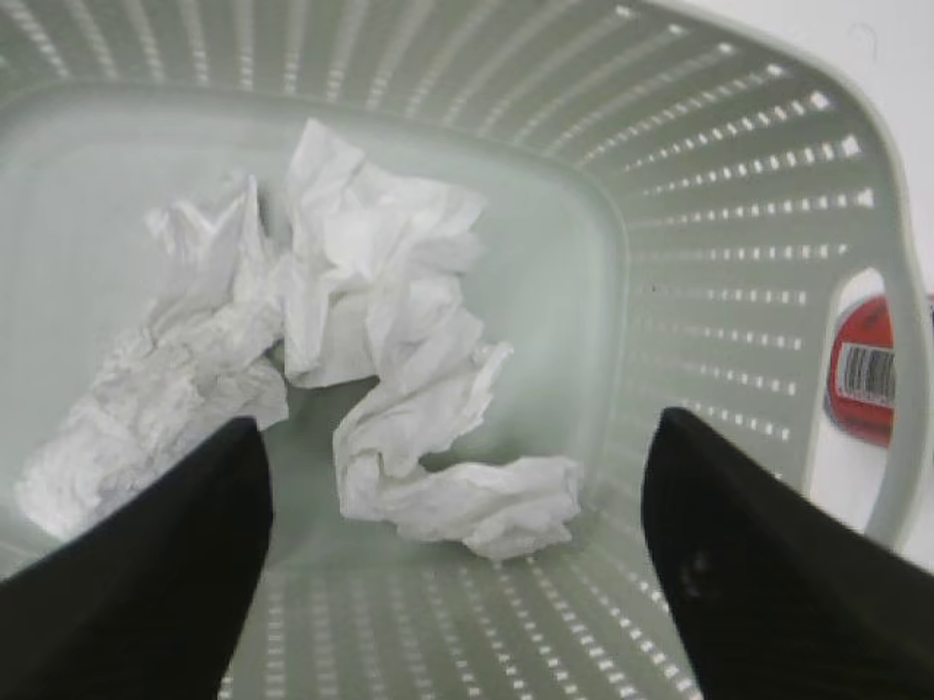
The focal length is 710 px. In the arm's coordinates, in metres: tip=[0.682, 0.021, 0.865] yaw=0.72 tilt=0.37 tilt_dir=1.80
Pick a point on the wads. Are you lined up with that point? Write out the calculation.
Wads: at (393, 350)
Where the gripper would land: (407, 387)
Gap right in the image: about -0.004 m
Gap up in the image: about 0.010 m
Image right, in the arm's axes = (cos(yaw), sin(yaw)) = (cos(0.72), sin(0.72)) = (0.752, 0.659)
Image up, in the arm's axes = (-sin(yaw), cos(yaw)) = (-0.659, 0.752)
Move = gap right * image right + gap up * image up = -0.004 * (0.752, 0.659) + 0.010 * (-0.659, 0.752) = (-0.010, 0.005) m
Target = tip + move = (0.682, 0.021) + (-0.010, 0.005) = (0.672, 0.026) m
Length of the move = sqrt((-0.010)^2 + 0.005^2) = 0.011 m
Lined up (within 0.02 m)? 0.011 < 0.02, so yes
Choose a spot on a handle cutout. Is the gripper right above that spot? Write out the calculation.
Handle cutout: at (867, 371)
Where the gripper would land: (407, 387)
Gap right in the image: about 0.147 m
Gap up in the image: about -0.001 m
Image right, in the arm's axes = (cos(yaw), sin(yaw)) = (cos(0.72), sin(0.72)) = (0.752, 0.659)
Image up, in the arm's axes = (-sin(yaw), cos(yaw)) = (-0.659, 0.752)
Move = gap right * image right + gap up * image up = 0.147 * (0.752, 0.659) + (-0.001) * (-0.659, 0.752) = (0.111, 0.096) m
Target = tip + move = (0.682, 0.021) + (0.111, 0.096) = (0.793, 0.117) m
Length of the move = sqrt(0.111^2 + 0.096^2) = 0.147 m
Lined up (within 0.02 m)? 0.147 >= 0.02, so no
